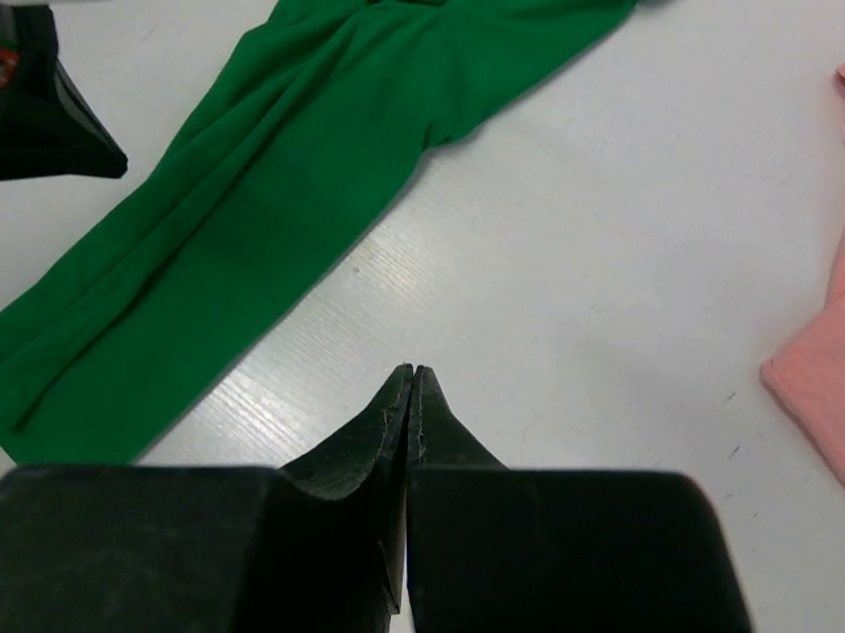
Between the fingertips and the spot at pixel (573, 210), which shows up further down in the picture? the fingertips
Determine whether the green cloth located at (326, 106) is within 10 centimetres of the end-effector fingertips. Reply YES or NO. NO
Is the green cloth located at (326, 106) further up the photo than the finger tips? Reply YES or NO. YES
